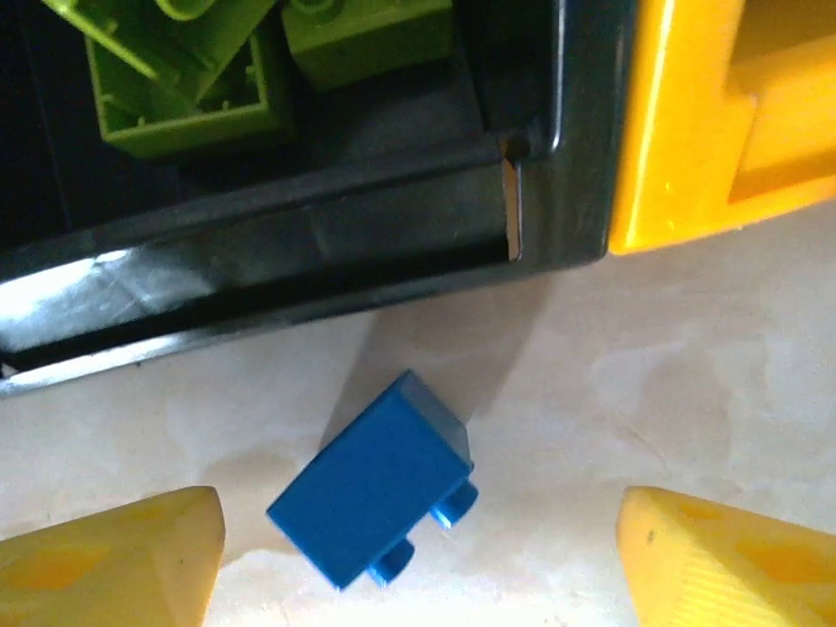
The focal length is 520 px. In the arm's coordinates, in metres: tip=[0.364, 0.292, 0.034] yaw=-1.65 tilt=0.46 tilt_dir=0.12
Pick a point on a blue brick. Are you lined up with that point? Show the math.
Blue brick: pixel (399, 466)
Spot straight below the gripper: (421, 513)
Offset right in the picture ≈ -0.003 m
Offset up in the picture ≈ 0.011 m
Picture right, in the arm's axes = (cos(yaw), sin(yaw)) = (cos(-1.65), sin(-1.65)) = (-0.079, -0.997)
Picture up, in the arm's axes = (-sin(yaw), cos(yaw)) = (0.997, -0.079)
Move = offset right × picture right + offset up × picture up = -0.003 × (-0.079, -0.997) + 0.011 × (0.997, -0.079) = (0.011, 0.002) m
Target = tip + move = (0.364, 0.292) + (0.011, 0.002) = (0.375, 0.294) m
Distance to move = √(0.011² + 0.002²) = 0.011 m
Lined up (within 0.02 m)? 0.011 < 0.02, so yes
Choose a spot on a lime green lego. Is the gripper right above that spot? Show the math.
Lime green lego: pixel (344, 42)
Spot straight below the gripper: (421, 513)
Offset right in the picture ≈ -0.014 m
Offset up in the picture ≈ 0.087 m
Picture right, in the arm's axes = (cos(yaw), sin(yaw)) = (cos(-1.65), sin(-1.65)) = (-0.079, -0.997)
Picture up, in the arm's axes = (-sin(yaw), cos(yaw)) = (0.997, -0.079)
Move = offset right × picture right + offset up × picture up = -0.014 × (-0.079, -0.997) + 0.087 × (0.997, -0.079) = (0.088, 0.007) m
Target = tip + move = (0.364, 0.292) + (0.088, 0.007) = (0.452, 0.299) m
Distance to move = √(0.088² + 0.007²) = 0.088 m
Lined up (within 0.02 m)? 0.088 ≥ 0.02, so no
